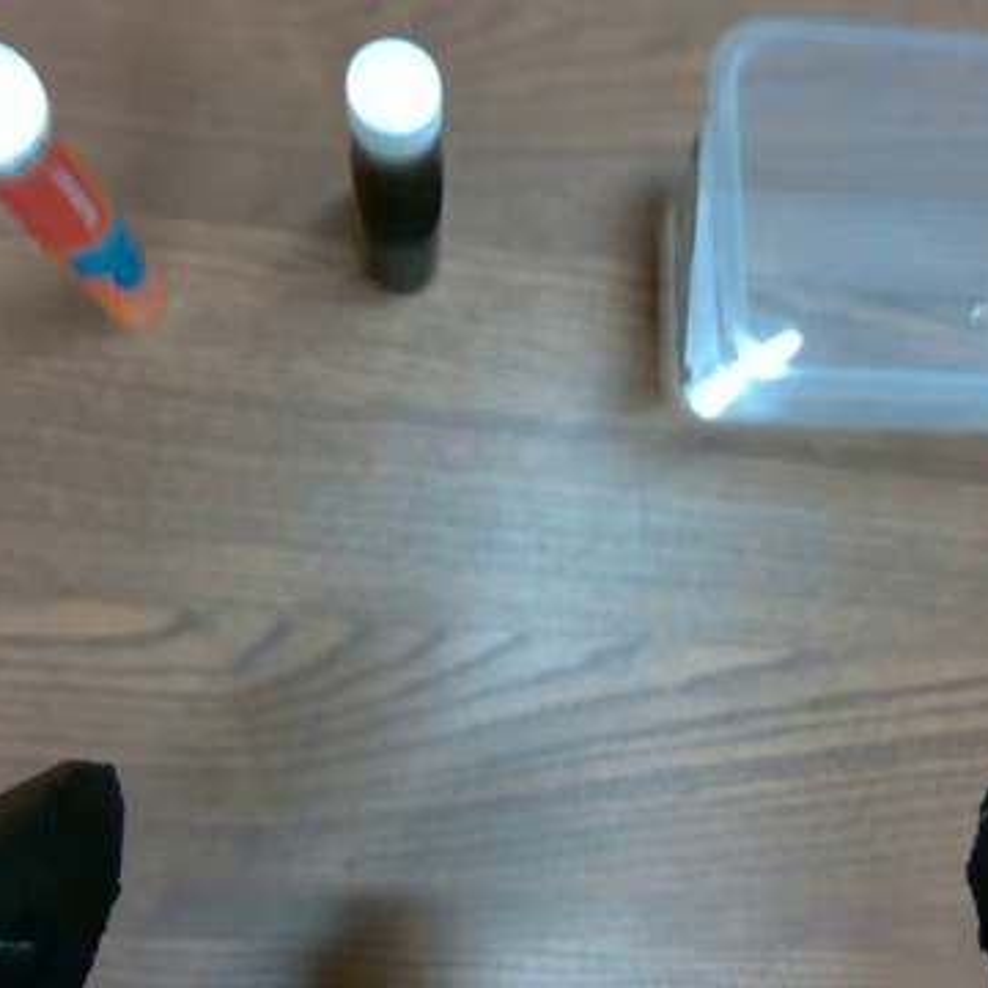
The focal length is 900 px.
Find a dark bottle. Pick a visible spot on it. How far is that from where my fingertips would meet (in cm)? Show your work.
Where the fingertips would meet: pixel (534, 811), depth: about 9.5 cm
Dark bottle: pixel (391, 78), depth: about 27.5 cm
Ahead = object depth - fingertip depth = 27.5 - 9.5 = 18.0 cm
Right of the fingertips: about -4.6 cm
Down from the fingertips: about -16.3 cm
Distance = sqrt(ahead^2 + right^2 + down^2) = sqrt(18.0^2 + (-4.6)^2 + (-16.3)^2) = 24.7 cm
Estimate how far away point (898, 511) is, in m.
0.396
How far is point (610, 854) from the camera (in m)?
0.356
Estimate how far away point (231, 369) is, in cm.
36.6
